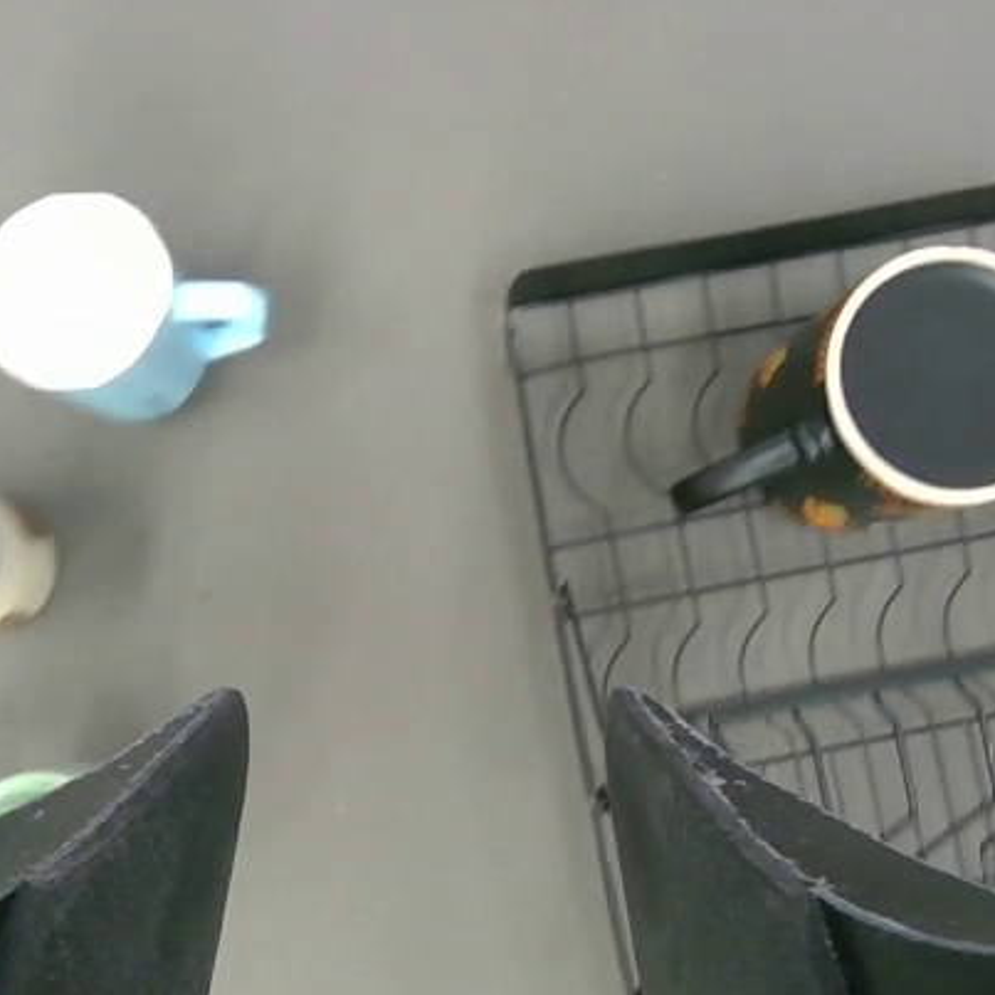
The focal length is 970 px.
[request] Putting the dark mug at pixel column 929, row 393 and the light blue mug at pixel column 85, row 317 in a lunchbox without changing their sideways order in the image, on which side does the dark mug at pixel column 929, row 393 end up: right or left?
A) left
B) right
[reply] B
[request] If this image were projected onto a thin screen and watched from in front of the screen, would the dark mug at pixel column 929, row 393 appear to the left or right of the light blue mug at pixel column 85, row 317?
A) right
B) left
[reply] A
